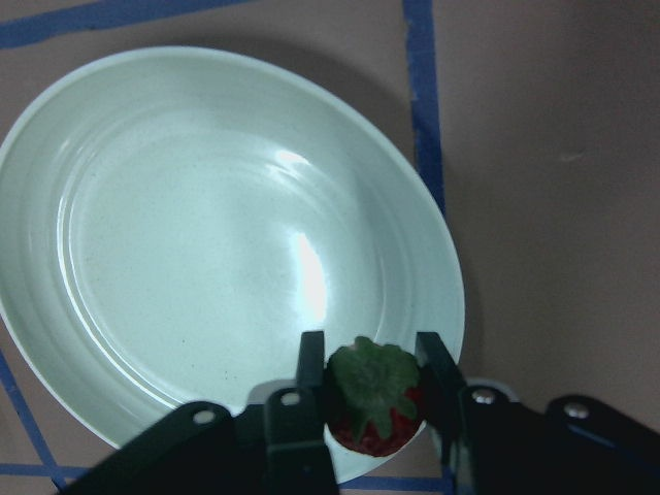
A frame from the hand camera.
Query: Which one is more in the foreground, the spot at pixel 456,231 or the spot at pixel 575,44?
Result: The spot at pixel 575,44.
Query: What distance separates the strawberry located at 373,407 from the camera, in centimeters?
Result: 13.2 centimetres.
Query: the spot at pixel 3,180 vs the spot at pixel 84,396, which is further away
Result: The spot at pixel 84,396.
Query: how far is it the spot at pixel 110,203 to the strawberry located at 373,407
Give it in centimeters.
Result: 13.8 centimetres.
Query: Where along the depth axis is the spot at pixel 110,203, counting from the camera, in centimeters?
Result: 19.9 centimetres.
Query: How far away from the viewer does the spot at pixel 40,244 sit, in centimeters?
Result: 20.7 centimetres.
